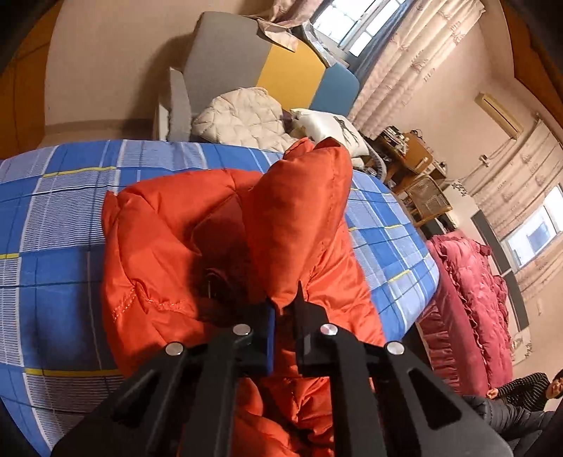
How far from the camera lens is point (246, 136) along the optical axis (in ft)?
2.472

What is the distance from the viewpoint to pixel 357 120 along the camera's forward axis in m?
1.555

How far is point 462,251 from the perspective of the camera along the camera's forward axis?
1.073 m

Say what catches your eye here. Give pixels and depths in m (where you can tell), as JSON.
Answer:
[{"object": "cream quilted garment", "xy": [243, 119], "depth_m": 0.807}, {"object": "crimson ruffled quilt", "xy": [472, 302]}]

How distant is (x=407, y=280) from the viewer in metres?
0.536

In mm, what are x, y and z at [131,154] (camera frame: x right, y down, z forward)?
(-284, -154, 315)

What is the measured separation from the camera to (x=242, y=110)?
79.2 centimetres

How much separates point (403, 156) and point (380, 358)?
237.9 centimetres

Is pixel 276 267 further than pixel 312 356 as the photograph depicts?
Yes

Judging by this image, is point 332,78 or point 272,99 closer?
point 272,99

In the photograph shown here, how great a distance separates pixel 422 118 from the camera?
189.5cm

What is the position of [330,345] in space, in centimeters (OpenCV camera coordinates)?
(1.7, 4.0, 7.0)

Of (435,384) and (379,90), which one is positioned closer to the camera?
(435,384)

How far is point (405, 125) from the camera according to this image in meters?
1.988

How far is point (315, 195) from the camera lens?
0.109 meters

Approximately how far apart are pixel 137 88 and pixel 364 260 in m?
1.446

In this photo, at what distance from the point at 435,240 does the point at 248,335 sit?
1414 millimetres

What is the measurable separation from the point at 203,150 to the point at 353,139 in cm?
95.8
